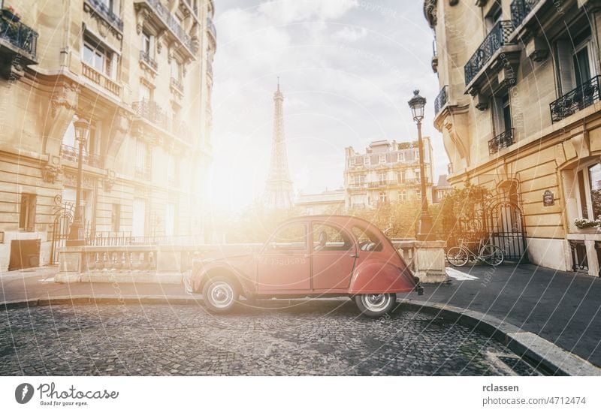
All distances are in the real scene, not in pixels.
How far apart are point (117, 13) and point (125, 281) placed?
14175mm

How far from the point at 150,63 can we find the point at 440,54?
16016mm

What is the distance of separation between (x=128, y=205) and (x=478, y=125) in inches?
676

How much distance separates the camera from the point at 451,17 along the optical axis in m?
12.6

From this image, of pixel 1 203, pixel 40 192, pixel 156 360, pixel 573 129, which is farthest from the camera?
pixel 40 192

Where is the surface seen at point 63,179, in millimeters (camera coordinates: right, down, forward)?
(-9307, -1077, 10328)

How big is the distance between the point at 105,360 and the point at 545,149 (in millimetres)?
11063

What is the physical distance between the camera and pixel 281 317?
3.91 meters

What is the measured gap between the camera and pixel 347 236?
397cm

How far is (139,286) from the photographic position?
6160mm

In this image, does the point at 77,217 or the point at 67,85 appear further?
the point at 67,85

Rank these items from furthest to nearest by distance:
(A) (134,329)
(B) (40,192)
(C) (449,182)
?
1. (C) (449,182)
2. (B) (40,192)
3. (A) (134,329)

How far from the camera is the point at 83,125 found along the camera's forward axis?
742cm

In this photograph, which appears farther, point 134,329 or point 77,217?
point 77,217

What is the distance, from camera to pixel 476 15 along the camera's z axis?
37.6 feet

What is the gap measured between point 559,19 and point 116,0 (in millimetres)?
18169

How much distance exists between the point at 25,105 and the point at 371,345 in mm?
12595

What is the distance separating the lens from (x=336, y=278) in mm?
3801

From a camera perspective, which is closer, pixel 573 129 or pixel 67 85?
pixel 573 129

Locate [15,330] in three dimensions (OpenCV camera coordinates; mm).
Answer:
(-3834, 1662, 3537)

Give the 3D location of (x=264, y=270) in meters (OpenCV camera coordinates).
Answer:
(-0.54, 0.97, 3.95)

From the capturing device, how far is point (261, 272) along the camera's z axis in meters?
3.95

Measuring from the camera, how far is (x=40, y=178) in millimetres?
9453
